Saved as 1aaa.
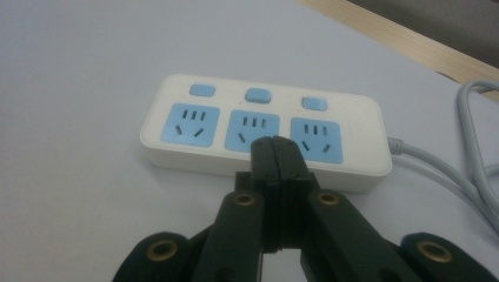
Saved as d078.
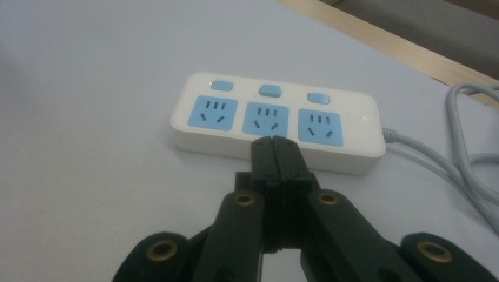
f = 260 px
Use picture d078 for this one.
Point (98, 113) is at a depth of 0.24 m.
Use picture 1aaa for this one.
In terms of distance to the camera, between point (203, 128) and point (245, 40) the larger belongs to point (245, 40).
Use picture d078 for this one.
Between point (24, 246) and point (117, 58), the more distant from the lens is point (117, 58).
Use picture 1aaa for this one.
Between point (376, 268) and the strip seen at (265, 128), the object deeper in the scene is the strip seen at (265, 128).
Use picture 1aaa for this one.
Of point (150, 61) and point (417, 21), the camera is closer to point (150, 61).
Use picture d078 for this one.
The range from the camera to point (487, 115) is 0.26 m.
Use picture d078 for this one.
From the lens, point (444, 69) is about 0.34 m away.
